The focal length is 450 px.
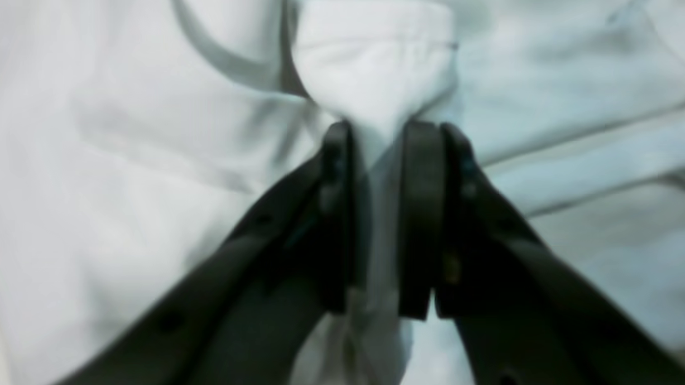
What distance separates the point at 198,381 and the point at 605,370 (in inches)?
1.95

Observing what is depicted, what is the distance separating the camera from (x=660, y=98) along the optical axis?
0.156m

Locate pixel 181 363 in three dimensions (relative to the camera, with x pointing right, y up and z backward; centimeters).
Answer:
(-1.9, -2.1, -5.8)

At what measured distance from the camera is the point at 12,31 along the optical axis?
6.24 inches

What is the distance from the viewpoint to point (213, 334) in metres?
0.064

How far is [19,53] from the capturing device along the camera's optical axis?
6.25 inches

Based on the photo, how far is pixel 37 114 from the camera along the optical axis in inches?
6.21

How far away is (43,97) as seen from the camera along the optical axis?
0.158m

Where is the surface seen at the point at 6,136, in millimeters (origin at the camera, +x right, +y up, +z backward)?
(-107, 18, -158)

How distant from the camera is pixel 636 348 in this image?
55 mm

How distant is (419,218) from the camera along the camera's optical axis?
0.094 meters

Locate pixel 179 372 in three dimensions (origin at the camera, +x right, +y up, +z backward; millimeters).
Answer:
(-19, -21, -57)

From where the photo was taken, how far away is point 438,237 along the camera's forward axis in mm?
94
